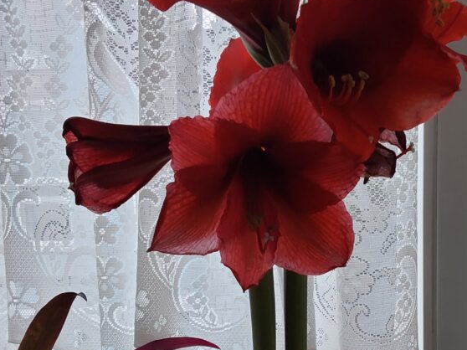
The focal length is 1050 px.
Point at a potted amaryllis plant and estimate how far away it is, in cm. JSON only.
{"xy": [285, 201], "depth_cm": 74.7}
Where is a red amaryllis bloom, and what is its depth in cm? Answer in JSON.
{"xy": [373, 38], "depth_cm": 72.0}
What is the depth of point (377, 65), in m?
0.727
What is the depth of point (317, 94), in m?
0.701
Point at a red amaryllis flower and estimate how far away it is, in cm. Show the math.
Position in the image: (259, 183)
Opposite edges: (255, 74), (262, 276)
Span in the image = √((262 − 255)² + (276 − 74)²) = 202 px
Real span ≈ 14.1 cm
Distance from the camera = focal length × real span / span in the image = 1050 × 14.1 / 202 = 73.3 cm
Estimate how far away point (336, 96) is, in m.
0.717
